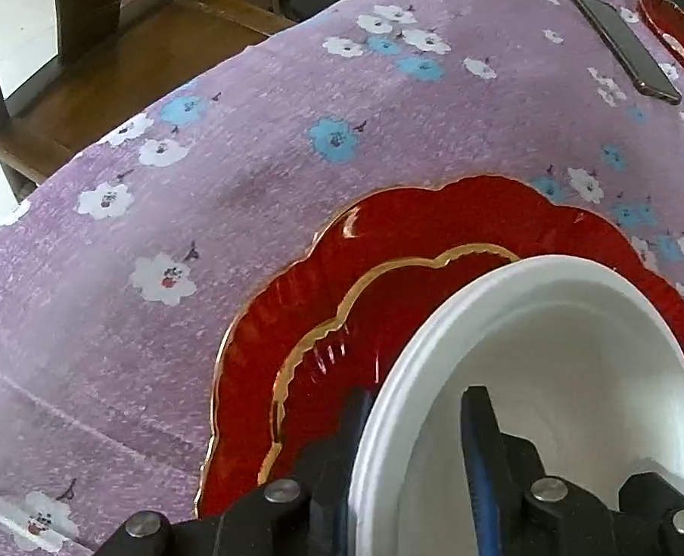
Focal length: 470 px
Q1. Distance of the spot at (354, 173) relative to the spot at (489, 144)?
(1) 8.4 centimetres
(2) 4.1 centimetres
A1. (1) 8.4 centimetres

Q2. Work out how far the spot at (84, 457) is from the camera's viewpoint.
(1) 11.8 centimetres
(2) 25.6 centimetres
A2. (1) 11.8 centimetres

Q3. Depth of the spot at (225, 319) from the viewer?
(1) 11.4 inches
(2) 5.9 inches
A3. (2) 5.9 inches

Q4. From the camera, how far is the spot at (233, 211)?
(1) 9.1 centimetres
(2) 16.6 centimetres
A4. (2) 16.6 centimetres

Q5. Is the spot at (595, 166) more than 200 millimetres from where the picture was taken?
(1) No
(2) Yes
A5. (2) Yes

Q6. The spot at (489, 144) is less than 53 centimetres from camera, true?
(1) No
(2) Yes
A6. (2) Yes

